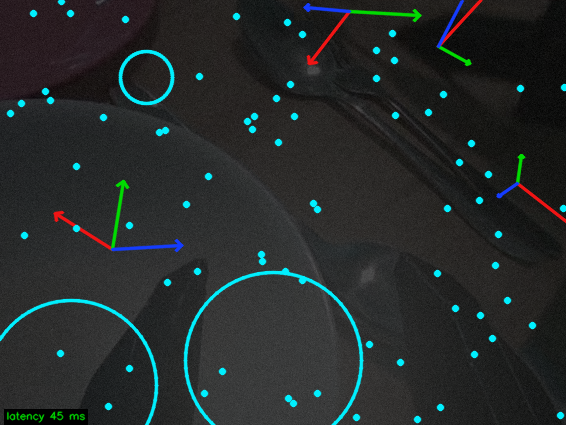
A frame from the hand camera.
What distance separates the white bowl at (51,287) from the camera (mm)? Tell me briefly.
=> Around 163 mm.
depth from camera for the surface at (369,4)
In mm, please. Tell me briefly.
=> Estimated at 320 mm.
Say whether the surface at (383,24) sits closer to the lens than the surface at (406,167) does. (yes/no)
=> No.
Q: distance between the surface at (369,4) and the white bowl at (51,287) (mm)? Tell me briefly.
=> Roughly 262 mm in a straight line.
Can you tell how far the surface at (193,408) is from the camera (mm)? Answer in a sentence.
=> It's 88 mm away.
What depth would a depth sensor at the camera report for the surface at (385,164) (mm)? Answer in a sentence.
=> It's about 245 mm away.
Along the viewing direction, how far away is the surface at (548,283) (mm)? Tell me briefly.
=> Somewhere near 229 mm.
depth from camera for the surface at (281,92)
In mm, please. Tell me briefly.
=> Roughly 255 mm.
